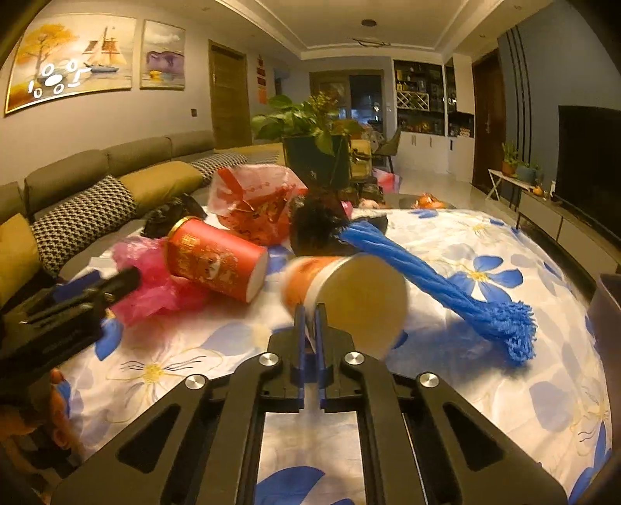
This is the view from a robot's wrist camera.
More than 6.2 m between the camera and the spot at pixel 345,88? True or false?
False
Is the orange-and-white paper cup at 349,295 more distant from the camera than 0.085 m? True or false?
True
